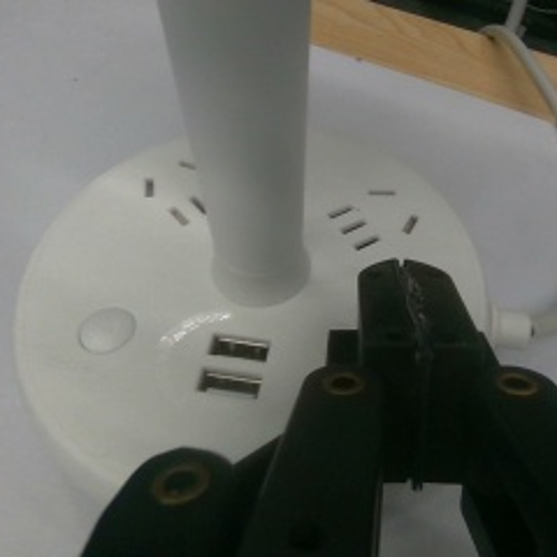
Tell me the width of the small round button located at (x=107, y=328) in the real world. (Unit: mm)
Approximately 12mm
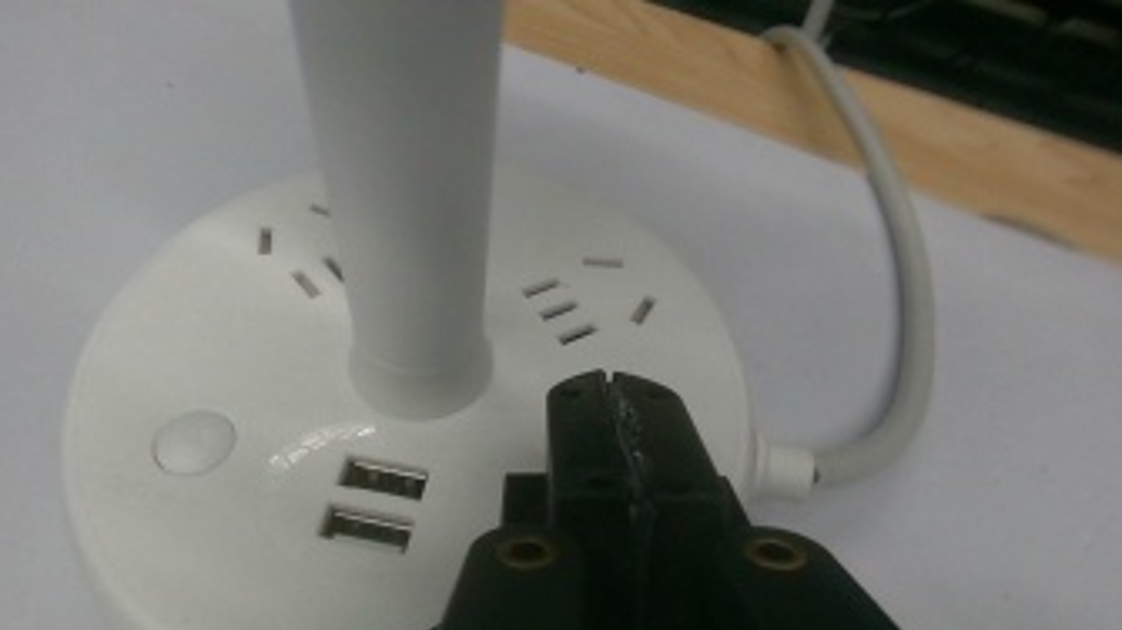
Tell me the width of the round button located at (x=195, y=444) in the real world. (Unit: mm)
Approximately 12mm
